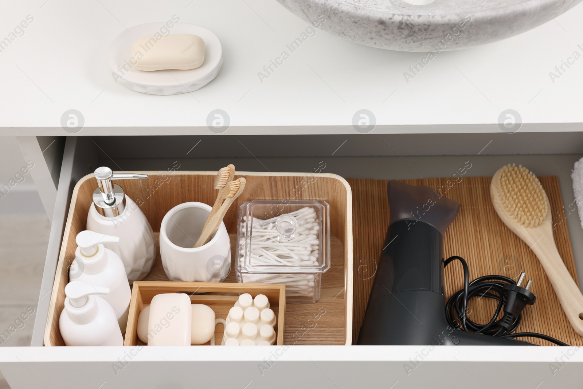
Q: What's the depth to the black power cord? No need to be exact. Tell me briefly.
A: Roughly 100 centimeters from the viewpoint.
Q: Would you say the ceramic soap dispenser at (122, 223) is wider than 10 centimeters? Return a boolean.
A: false
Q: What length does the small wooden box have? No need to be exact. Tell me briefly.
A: About 18 centimeters, I think.
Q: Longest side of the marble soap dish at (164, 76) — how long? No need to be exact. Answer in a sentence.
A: I'd say 13 centimeters.
